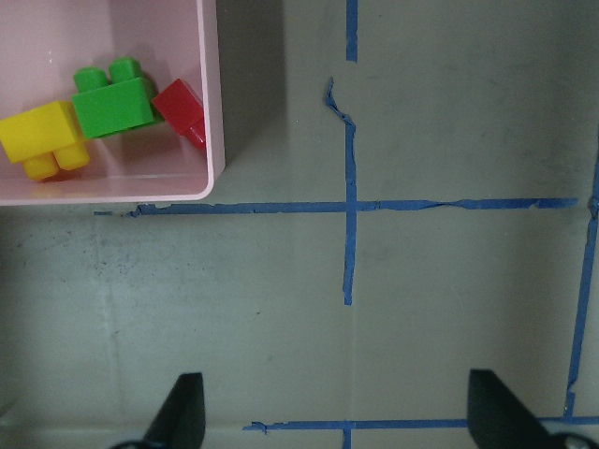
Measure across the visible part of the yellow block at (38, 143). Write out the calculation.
True size ~ 6.8 cm
Opposite edges: (7, 154), (79, 130)
Apparent size = sqrt((79 - 7)**2 + (154 - 130)**2) = 76 px
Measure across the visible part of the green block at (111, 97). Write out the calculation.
True size ~ 6.8 cm
Opposite edges: (74, 107), (153, 87)
Apparent size = sqrt((153 - 74)**2 + (107 - 87)**2) = 81 px
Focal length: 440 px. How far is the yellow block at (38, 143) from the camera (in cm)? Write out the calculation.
Depth = focal length * true size / apparent size = 440 * 6.8 / 76 = 39.4 cm
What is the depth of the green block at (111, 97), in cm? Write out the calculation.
Depth = focal length * true size / apparent size = 440 * 6.8 / 81 = 36.9 cm
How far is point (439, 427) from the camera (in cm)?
47.0
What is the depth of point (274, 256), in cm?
43.3
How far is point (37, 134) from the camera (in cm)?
37.8
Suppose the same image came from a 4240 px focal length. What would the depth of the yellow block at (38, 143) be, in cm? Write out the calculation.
Depth = focal length * true size / apparent size = 4240 * 6.8 / 76 = 379.4 cm
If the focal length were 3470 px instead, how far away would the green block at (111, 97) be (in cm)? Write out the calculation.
Depth = focal length * true size / apparent size = 3470 * 6.8 / 81 = 291.3 cm
